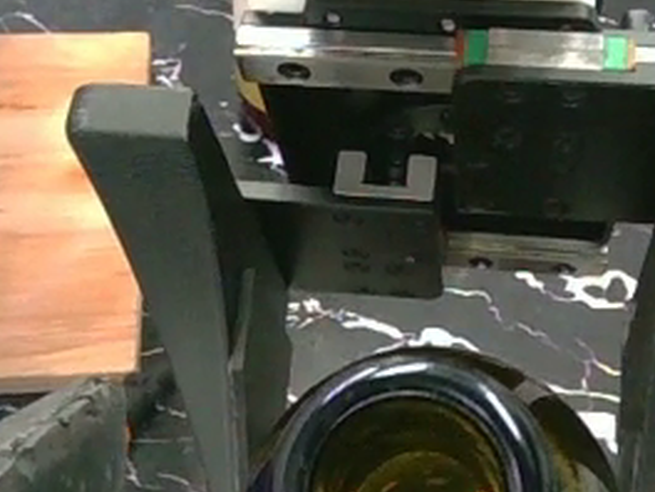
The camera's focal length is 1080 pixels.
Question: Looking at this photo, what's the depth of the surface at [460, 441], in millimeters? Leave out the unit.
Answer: 103

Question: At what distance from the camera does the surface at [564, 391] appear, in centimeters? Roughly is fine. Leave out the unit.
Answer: 46

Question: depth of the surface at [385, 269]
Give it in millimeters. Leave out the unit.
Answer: 245

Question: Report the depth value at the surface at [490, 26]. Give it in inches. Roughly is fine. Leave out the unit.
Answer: 7

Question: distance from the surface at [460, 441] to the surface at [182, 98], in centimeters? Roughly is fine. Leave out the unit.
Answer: 10

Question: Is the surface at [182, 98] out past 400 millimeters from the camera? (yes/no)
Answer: no

